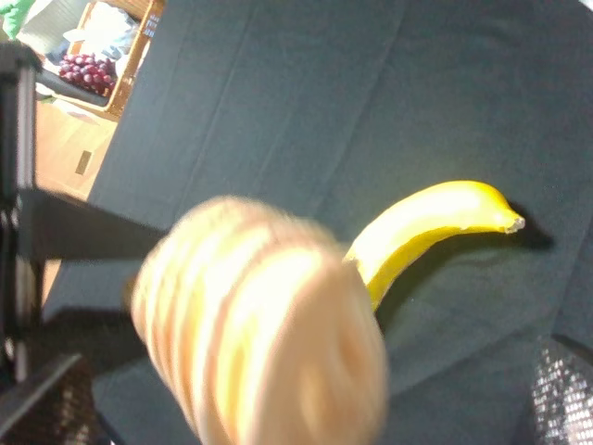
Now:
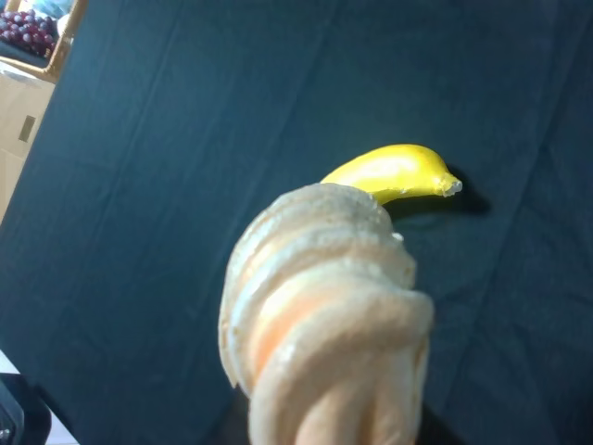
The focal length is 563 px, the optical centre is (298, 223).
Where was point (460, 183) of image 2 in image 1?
[522, 220]
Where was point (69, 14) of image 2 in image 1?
[127, 55]
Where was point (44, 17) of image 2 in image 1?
[104, 58]
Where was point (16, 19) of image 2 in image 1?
[77, 61]
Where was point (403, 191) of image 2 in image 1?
[463, 227]
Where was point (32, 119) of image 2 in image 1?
[89, 153]
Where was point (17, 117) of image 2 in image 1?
[74, 152]
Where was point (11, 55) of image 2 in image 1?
[72, 94]
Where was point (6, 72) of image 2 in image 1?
[66, 110]
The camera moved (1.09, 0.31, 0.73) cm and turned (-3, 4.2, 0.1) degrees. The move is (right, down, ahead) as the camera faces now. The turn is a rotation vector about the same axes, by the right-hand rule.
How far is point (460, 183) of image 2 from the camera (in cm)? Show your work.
Match in image 1: (522, 220)
Lens distortion: small
Without the rotation = (522, 220) rotated by (3, -4.2, -0.1) degrees = (476, 191)
Shift in x = 476 - 460 = 16 px
Pixels from centre = 476 - 298 = 178 px
Depth = (focal length * move right - pixels from centre * move ahead) / shift = (563 * 1.09 - 178 * 0.73) / 16 = (613.67 - 129.94) / 16 = 483.73 / 16 = 30.2 cm
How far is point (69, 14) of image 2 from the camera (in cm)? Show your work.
Match in image 1: (127, 55)
Lens distortion: small
Without the rotation = (127, 55) rotated by (3, -4.2, -0.1) degrees = (77, 18)
Shift in x = 77 - 69 = 8 px, too small to triangulate
Depth by eye ≈ 99.6 cm
